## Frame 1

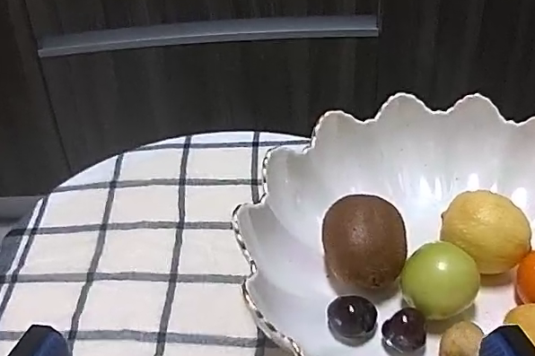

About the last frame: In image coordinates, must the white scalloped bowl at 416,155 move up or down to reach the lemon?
down
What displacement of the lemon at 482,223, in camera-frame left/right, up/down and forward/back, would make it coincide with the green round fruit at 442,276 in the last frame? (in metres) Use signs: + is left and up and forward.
[0.033, -0.029, -0.022]
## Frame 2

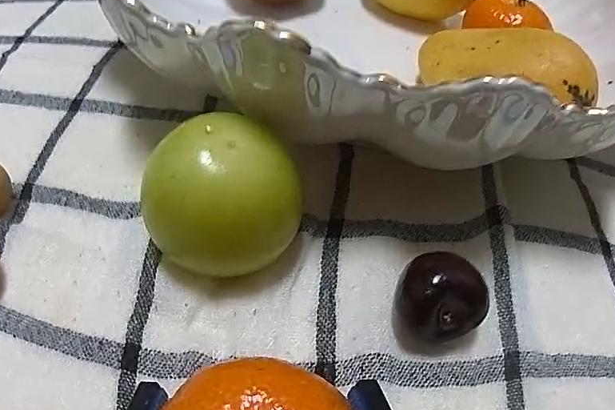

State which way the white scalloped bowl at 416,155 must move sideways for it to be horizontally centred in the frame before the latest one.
left
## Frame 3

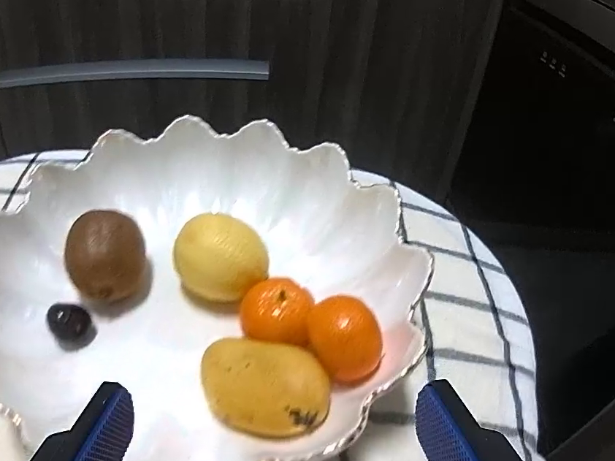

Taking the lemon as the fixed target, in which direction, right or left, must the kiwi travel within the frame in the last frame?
right
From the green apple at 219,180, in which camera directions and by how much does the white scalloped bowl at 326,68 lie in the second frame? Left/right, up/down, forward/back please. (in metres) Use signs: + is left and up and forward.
[-0.027, 0.026, -0.014]
